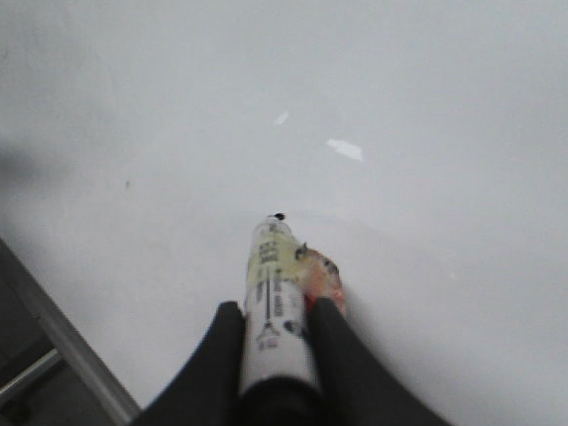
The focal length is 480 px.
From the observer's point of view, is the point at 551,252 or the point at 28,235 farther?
the point at 28,235

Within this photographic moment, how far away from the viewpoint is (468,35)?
6.06 inches

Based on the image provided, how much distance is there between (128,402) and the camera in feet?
0.87

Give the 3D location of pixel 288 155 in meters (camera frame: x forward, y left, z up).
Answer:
(0.201, -0.002, 0.024)

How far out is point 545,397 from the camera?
14.2 cm

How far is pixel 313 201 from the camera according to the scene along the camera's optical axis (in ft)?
0.63

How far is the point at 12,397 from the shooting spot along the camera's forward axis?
1.20 m

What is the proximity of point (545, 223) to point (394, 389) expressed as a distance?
89mm

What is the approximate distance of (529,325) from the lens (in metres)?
0.14

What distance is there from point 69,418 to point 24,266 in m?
1.01

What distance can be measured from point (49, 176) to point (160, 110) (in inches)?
5.08

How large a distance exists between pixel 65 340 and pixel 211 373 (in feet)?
0.84

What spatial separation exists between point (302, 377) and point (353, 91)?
0.405 ft

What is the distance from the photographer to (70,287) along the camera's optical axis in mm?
309

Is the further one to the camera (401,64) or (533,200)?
(401,64)

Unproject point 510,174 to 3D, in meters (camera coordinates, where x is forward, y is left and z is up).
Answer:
(0.147, -0.067, 0.011)

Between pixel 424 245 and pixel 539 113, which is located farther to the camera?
pixel 424 245

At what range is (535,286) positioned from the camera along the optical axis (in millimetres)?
143

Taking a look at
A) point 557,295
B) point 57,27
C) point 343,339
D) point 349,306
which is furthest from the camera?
point 57,27

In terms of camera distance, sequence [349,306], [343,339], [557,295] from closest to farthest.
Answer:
[343,339] < [557,295] < [349,306]

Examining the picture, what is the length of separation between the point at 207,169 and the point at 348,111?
0.268 feet

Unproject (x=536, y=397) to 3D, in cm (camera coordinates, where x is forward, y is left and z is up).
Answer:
(14.3, -7.3, -5.3)

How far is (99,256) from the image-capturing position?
293 mm
